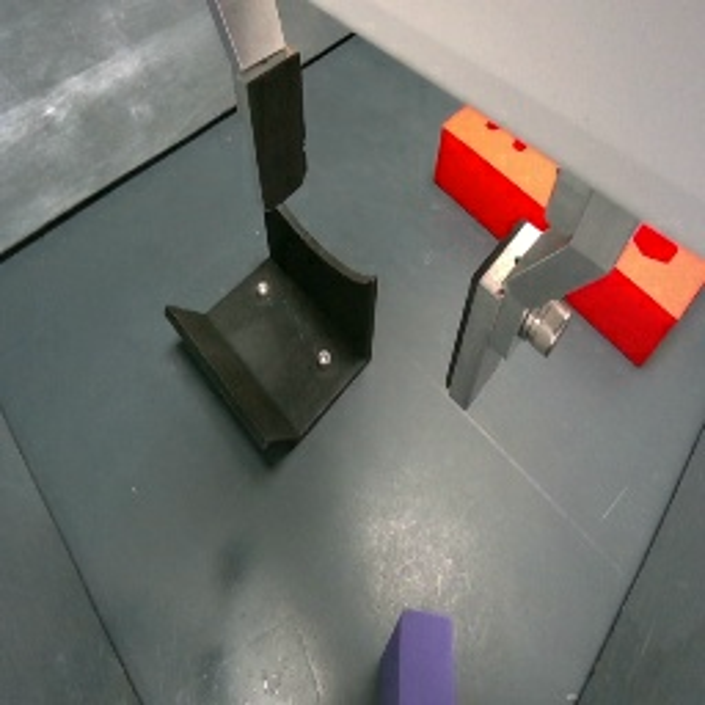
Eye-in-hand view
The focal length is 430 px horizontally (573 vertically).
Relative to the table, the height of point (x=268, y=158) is 8 inches.
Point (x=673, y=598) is 1 inch above the table.
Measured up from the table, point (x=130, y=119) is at 1 inch.
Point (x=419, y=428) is 0 inches above the table.
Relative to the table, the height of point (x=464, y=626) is 0 inches.
